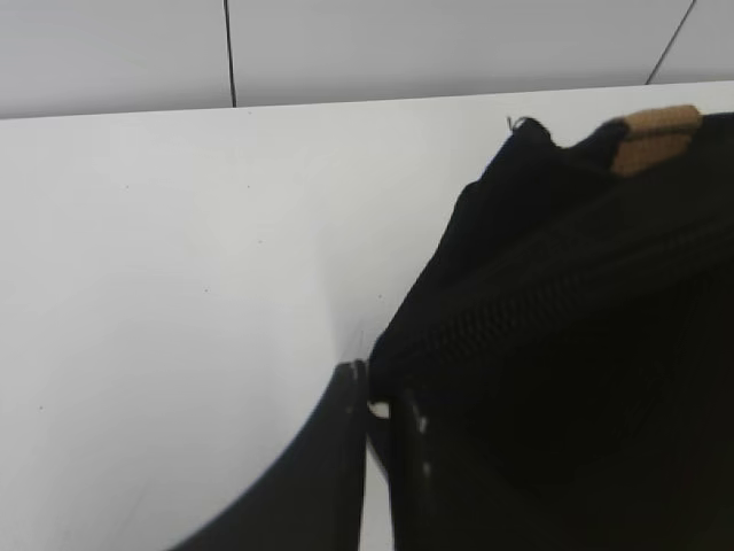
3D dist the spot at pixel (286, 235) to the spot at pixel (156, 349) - 10.3 centimetres
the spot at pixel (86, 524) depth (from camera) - 24.3 centimetres
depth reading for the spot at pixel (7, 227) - 33.3 centimetres
